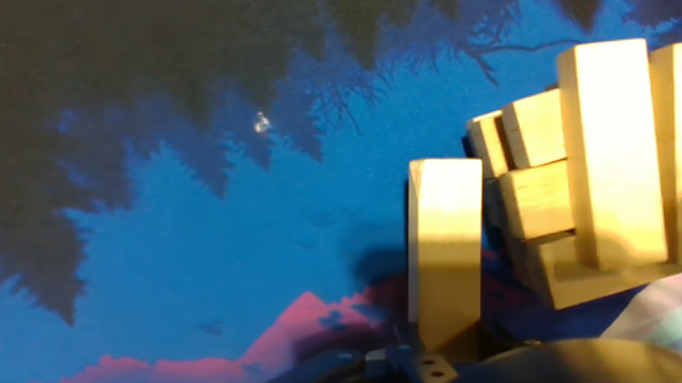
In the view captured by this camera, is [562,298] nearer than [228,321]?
Yes

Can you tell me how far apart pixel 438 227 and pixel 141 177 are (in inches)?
5.69

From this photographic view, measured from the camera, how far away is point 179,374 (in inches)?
10.32

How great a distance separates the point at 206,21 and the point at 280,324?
0.145 meters

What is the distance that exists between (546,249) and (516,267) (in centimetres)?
5.8

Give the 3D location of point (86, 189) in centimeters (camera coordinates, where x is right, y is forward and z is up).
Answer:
(-11.6, 25.9, 0.1)

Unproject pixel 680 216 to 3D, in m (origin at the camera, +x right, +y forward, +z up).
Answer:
(0.115, 0.189, -0.008)

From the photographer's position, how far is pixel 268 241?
265 mm

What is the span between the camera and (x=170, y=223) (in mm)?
262

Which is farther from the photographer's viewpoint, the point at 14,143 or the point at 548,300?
the point at 14,143

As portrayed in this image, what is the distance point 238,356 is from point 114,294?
6.4 centimetres

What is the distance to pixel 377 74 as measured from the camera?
0.268 metres

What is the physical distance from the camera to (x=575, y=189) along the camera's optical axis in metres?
0.195

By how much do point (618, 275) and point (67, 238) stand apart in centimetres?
23.1

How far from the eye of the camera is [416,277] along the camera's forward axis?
0.632 feet

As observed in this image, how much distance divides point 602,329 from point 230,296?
183 millimetres

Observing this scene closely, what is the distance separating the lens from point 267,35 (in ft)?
0.865

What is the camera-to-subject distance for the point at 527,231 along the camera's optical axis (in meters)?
0.200

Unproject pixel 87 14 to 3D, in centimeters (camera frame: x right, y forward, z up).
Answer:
(-11.4, 25.8, 8.0)

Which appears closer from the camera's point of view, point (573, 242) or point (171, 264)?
point (573, 242)

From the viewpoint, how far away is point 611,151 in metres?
0.186
